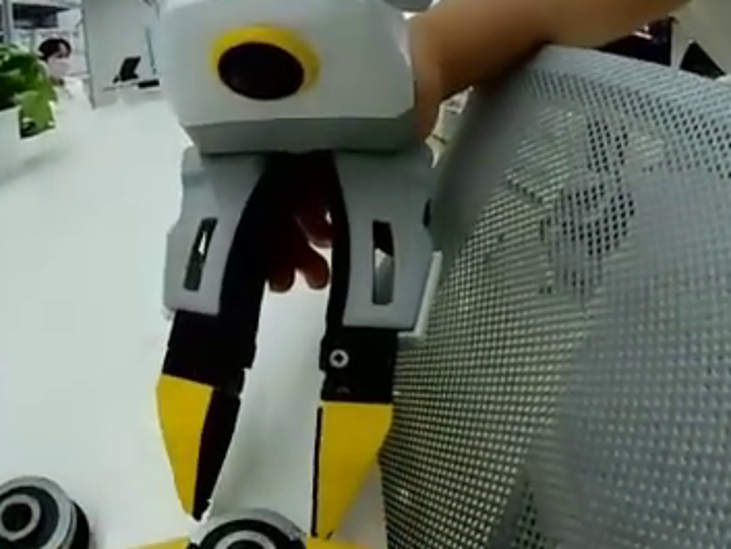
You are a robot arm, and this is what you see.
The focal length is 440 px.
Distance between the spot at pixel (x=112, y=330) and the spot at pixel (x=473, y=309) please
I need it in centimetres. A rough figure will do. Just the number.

20

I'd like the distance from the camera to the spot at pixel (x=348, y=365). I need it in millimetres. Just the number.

124

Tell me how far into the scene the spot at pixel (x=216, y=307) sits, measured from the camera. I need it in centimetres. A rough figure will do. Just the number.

13

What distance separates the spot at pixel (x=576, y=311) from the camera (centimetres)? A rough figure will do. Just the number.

16

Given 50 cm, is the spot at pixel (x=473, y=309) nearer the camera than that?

Yes

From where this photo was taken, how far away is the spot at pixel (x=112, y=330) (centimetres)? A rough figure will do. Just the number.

22

